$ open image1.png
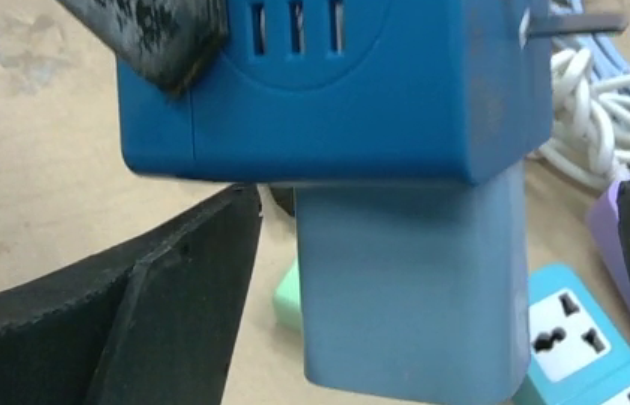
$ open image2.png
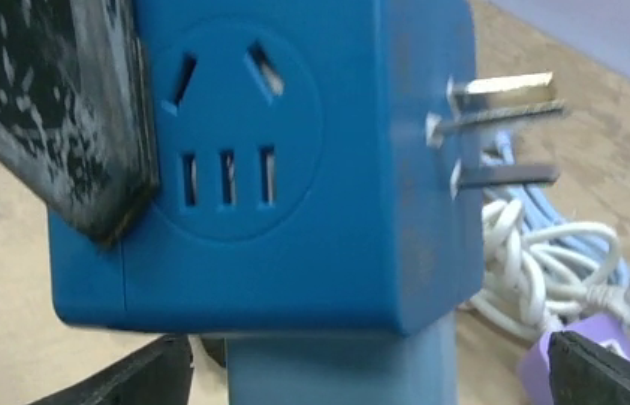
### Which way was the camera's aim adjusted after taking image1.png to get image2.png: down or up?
Up.

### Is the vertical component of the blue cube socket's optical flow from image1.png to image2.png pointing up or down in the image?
Down.

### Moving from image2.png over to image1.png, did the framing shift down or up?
Down.

